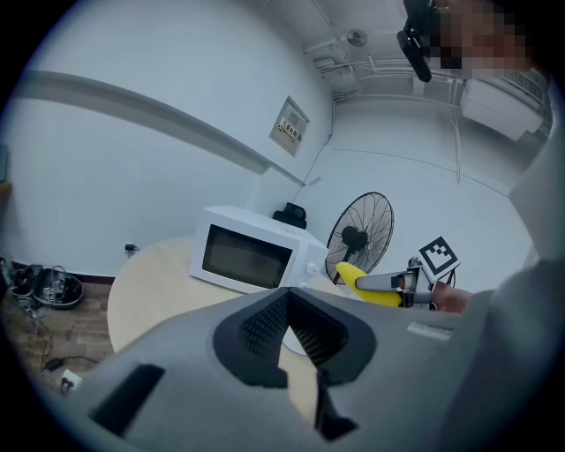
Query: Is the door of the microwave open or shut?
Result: The door of the microwave is shut.
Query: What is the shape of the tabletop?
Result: The tabletop has a rounded shape.
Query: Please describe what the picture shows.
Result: The picture shows a wide-angle view of a white-walled room in which a white microwave stands on a light wooden table, with a black fan behind it, a yellow object to its right and a dark gripper in the foreground.
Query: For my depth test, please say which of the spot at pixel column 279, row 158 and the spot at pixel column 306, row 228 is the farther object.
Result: the spot at pixel column 306, row 228
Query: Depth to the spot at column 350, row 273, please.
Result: 26 centimetres
